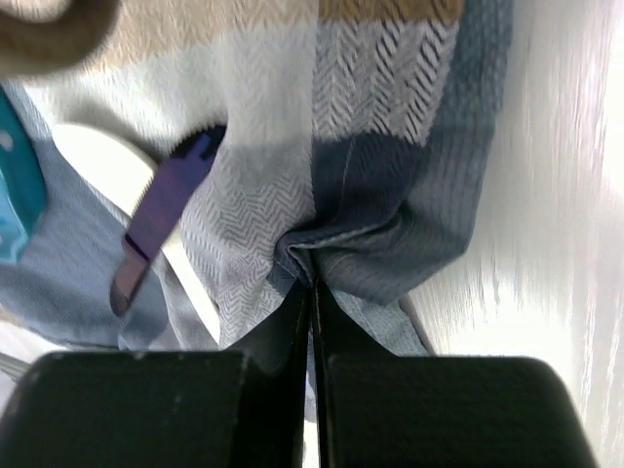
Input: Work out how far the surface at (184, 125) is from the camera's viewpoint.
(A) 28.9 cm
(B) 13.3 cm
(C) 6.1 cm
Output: (B) 13.3 cm
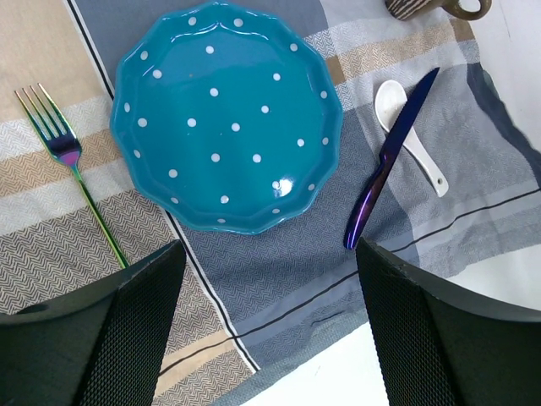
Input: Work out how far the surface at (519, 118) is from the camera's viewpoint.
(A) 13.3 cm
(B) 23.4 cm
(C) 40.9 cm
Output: (C) 40.9 cm
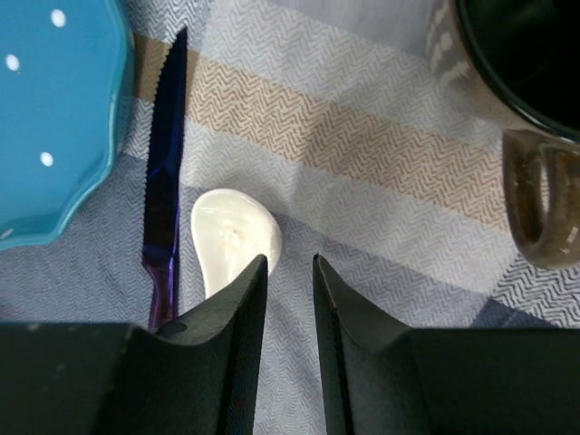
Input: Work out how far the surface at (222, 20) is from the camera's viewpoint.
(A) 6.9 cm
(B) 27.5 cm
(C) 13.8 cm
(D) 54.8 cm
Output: (C) 13.8 cm
